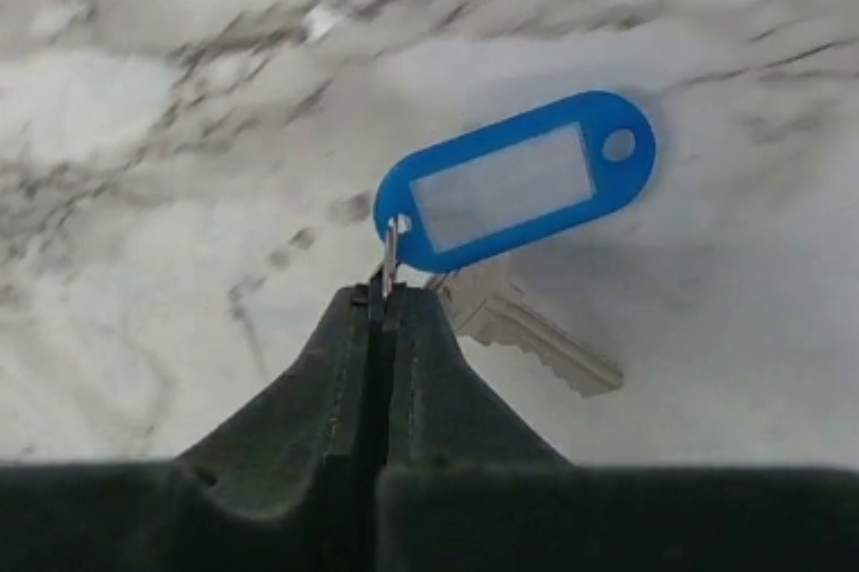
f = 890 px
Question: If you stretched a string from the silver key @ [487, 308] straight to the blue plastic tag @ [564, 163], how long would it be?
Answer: About 33 mm, straight-line.

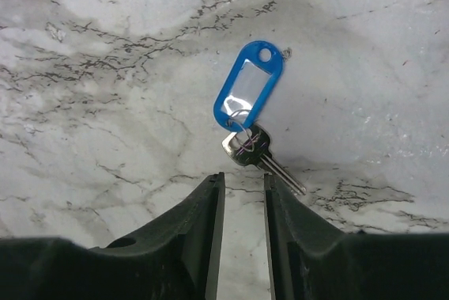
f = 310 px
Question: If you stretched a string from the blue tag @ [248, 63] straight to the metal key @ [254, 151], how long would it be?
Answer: About 46 mm, straight-line.

